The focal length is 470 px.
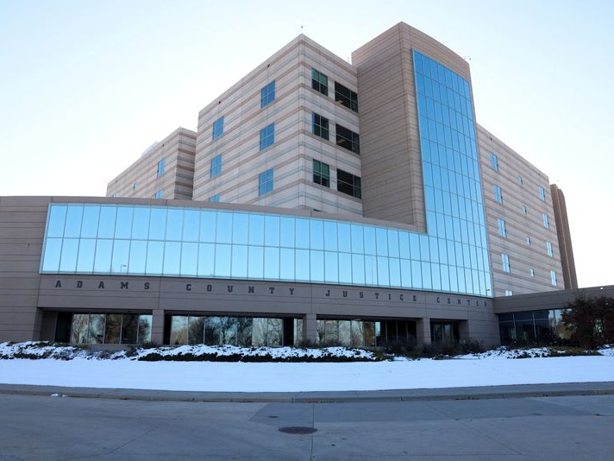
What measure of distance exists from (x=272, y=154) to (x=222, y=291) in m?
17.6

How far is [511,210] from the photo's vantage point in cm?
6203

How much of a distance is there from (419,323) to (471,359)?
14742 millimetres

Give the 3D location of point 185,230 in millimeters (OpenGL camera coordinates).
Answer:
(-8839, -29, -34452)

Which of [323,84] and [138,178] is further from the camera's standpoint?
[138,178]

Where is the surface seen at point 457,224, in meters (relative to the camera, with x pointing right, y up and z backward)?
(15.13, 0.65, -47.85)

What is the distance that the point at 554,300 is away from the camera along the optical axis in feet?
148

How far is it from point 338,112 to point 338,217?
14.8 m

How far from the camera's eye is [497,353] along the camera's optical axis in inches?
1220

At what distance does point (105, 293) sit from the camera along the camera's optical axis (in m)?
32.1

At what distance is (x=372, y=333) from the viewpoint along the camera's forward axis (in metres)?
42.4

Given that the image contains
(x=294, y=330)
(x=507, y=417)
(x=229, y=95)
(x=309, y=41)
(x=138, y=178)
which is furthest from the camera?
(x=138, y=178)

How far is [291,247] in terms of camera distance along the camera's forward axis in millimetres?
36675

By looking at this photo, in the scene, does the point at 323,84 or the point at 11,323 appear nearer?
the point at 11,323

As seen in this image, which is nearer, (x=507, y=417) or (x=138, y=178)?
(x=507, y=417)

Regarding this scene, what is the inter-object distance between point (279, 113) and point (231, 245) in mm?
17758

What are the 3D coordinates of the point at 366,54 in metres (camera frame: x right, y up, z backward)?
(6.62, 19.40, -52.46)

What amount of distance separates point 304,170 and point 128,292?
18973mm

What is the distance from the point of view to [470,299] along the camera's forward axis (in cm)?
4693

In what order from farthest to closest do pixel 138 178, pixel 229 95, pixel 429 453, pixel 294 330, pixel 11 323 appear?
1. pixel 138 178
2. pixel 229 95
3. pixel 294 330
4. pixel 11 323
5. pixel 429 453

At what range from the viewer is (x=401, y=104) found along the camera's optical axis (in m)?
47.3

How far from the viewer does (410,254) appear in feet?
139

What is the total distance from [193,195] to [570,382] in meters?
49.7
